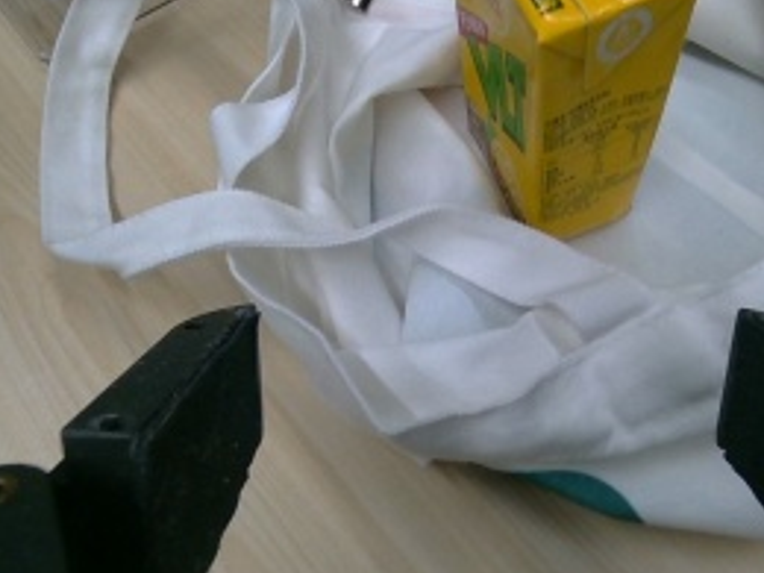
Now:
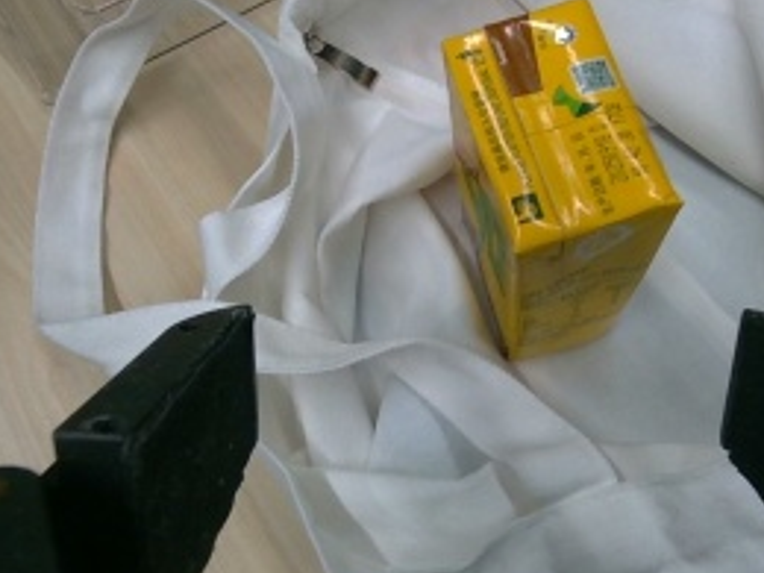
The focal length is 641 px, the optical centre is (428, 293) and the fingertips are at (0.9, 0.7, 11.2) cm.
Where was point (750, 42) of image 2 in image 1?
out of view
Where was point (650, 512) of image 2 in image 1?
[703, 328]
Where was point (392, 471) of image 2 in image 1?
[427, 339]
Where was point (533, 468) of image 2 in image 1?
[575, 305]
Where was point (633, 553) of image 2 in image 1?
[690, 373]
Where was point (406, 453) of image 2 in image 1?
[439, 329]
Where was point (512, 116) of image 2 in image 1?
out of view
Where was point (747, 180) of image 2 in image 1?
[747, 60]
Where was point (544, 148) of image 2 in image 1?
out of view
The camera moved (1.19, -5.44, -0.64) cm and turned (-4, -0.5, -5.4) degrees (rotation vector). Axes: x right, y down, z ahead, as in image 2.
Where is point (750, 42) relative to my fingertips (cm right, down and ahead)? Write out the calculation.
In image 1: out of view, so can't triangulate
Depth ≈ 24.1 cm
Right of the camera = (x - centre x) · depth / focal length = (750 - 428) · 24.1 / 641 = 12.1 cm
Down from the camera = (y - centre y) · depth / focal length = (42 - 293) · 24.1 / 641 = -9.4 cm
From the fingertips = (right, down, depth) - fingertips = (12.1, -9.4, 24.1) - (0.9, 0.7, 11.2) = (11.2, -10.1, 12.9) cm
Is that point where the fingertips would close? no
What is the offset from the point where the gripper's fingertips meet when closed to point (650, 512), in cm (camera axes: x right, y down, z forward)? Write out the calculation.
In image 1: (703, 328)
Lens distortion: small
With the camera's turn undone = (703, 328) rotated by (4, 0.5, 5.4) degrees = (706, 309)
Shift in y = 309 - 512 = -203 px
Pixels from centre = 309 - 293 = 16 px
Depth = (focal length · move down - pixels from centre · move ahead) / shift = (641 · (-5.44) - 16 · (-0.64)) / (-203) = (-3487.04 - (-10.24)) / (-203) = -3476.8 / (-203) = 17.1 cm
Right of the camera = (x - centre x) · depth / focal length = (650 - 428) · 17.1 / 641 = 5.9 cm
Down from the camera = (y - centre y) · depth / focal length = (512 - 293) · 17.1 / 641 = 5.8 cm
From the fingertips = (right, down, depth) - fingertips = (5.9, 5.8, 17.1) - (0.9, 0.7, 11.2) = (5.0, 5.1, 5.9) cm
Is that point where the fingertips would close? no
